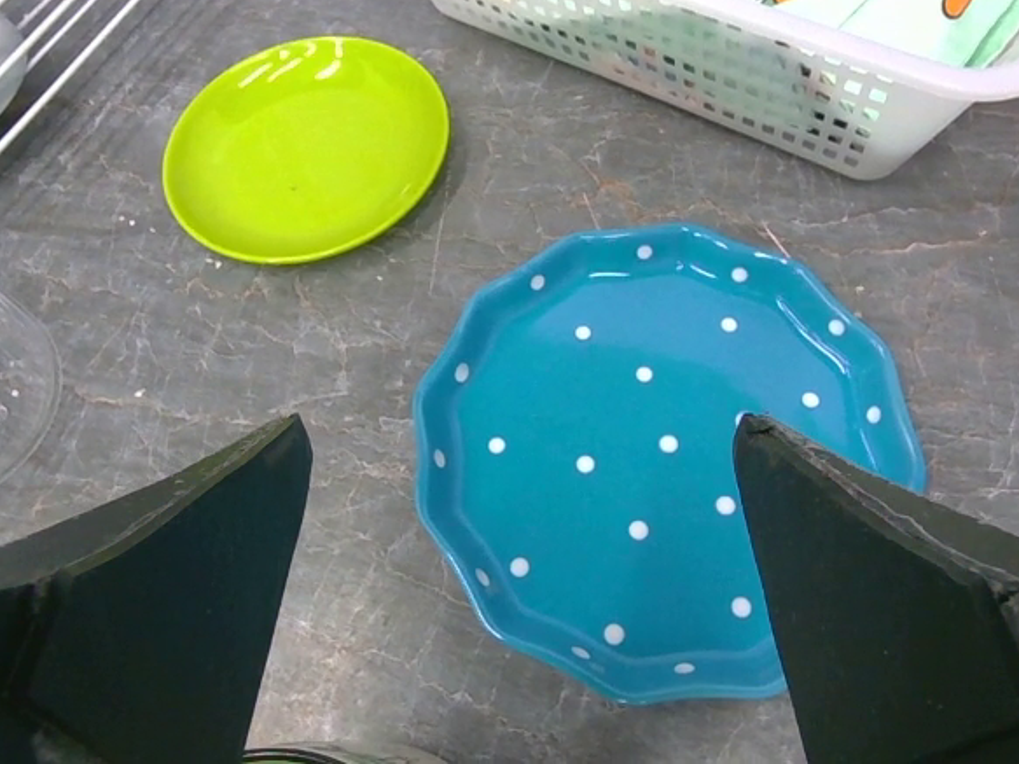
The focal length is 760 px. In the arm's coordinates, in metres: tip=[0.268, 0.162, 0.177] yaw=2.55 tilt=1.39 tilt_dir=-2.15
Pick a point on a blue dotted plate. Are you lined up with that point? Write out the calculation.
Blue dotted plate: at (645, 362)
Going straight down, the gripper lands at: (555, 589)
Offset right in the image ≈ 0.041 m
Offset up in the image ≈ 0.094 m
Image right, in the arm's axes = (cos(yaw), sin(yaw)) = (cos(2.55), sin(2.55)) = (-0.830, 0.558)
Image up, in the arm's axes = (-sin(yaw), cos(yaw)) = (-0.558, -0.830)
Move = offset right × image right + offset up × image up = 0.041 × (-0.830, 0.558) + 0.094 × (-0.558, -0.830) = (-0.086, -0.055) m
Goal = tip + move = (0.268, 0.162) + (-0.086, -0.055) = (0.182, 0.107) m
Length of the move = √((-0.086)² + (-0.055)²) = 0.102 m
Lined up (within 0.02 m)? 0.102 ≥ 0.02, so no
